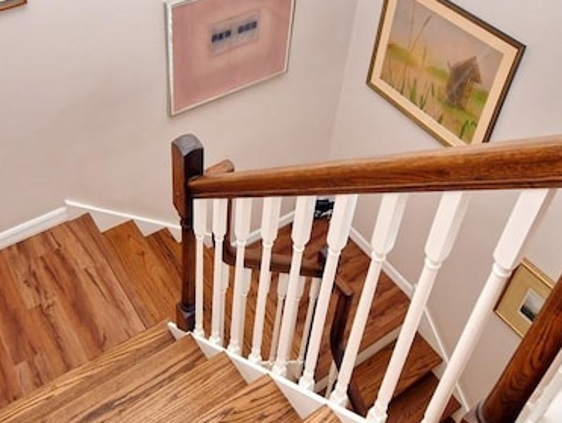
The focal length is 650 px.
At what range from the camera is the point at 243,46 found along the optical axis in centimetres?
340

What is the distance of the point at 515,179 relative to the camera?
0.89 meters

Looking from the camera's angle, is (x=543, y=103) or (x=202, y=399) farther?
(x=543, y=103)

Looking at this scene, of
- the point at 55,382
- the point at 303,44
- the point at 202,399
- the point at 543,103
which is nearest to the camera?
the point at 202,399

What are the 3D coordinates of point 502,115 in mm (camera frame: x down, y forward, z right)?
(-471, 3244, 1074)

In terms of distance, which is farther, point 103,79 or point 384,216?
point 103,79

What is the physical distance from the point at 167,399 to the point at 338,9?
248 centimetres

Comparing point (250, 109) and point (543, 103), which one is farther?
point (250, 109)

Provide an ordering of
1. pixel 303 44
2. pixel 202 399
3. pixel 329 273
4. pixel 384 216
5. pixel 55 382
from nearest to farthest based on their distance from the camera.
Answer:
pixel 384 216 → pixel 329 273 → pixel 202 399 → pixel 55 382 → pixel 303 44

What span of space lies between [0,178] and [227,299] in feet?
4.92

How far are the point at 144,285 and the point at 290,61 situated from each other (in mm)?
1524

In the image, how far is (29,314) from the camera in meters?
2.94

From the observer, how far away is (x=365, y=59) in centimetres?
391

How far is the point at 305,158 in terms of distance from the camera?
4.43 meters

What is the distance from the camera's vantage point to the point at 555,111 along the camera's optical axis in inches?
118

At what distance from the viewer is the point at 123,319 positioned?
2977 millimetres

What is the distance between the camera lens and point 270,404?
1850 mm

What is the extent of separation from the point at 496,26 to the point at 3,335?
8.76 ft

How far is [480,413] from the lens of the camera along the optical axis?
1077 mm

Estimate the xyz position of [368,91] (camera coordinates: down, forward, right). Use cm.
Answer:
(-74, 401, 54)

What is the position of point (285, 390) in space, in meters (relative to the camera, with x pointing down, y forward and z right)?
(0.49, 1.84, 0.01)

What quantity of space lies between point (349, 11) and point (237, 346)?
7.71ft

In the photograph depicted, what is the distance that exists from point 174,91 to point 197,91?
153 millimetres
